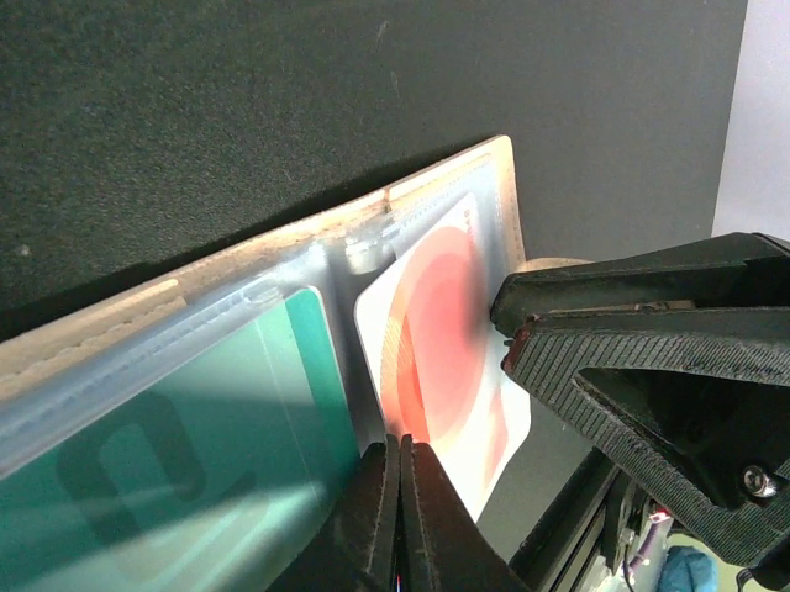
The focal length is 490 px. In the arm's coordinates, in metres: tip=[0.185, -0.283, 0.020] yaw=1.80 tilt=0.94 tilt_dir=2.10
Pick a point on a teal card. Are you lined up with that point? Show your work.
Teal card: at (201, 484)
Where the gripper would land if it went straight down: (349, 445)
Gap right in the picture: about -0.035 m
Gap up in the picture: about 0.008 m (measured parallel to the ground, though from here the point appears below the landing spot)
Picture right, in the arm's axes = (cos(yaw), sin(yaw)) = (cos(1.80), sin(1.80)) = (-0.227, 0.974)
Picture up, in the arm's axes = (-sin(yaw), cos(yaw)) = (-0.974, -0.227)
Move = gap right * picture right + gap up * picture up = -0.035 * (-0.227, 0.974) + 0.008 * (-0.974, -0.227) = (0.000, -0.036) m
Target = tip + move = (0.185, -0.283) + (0.000, -0.036) = (0.185, -0.319) m
Length of the move = sqrt(0.000^2 + (-0.036)^2) = 0.036 m
Lined up (within 0.02 m)? 0.036 >= 0.02, so no
